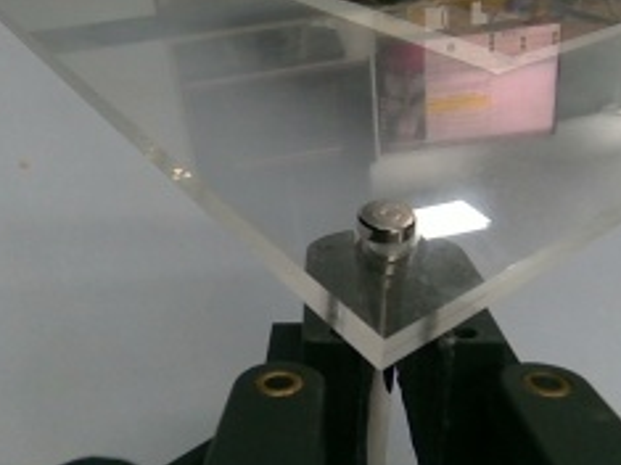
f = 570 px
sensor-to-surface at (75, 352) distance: 12.7 centimetres
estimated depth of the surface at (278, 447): 6.0 centimetres
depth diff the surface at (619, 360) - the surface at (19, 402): 3.5 centimetres
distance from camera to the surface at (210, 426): 12.0 centimetres
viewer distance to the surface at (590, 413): 6.5 centimetres
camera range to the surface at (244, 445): 6.0 centimetres
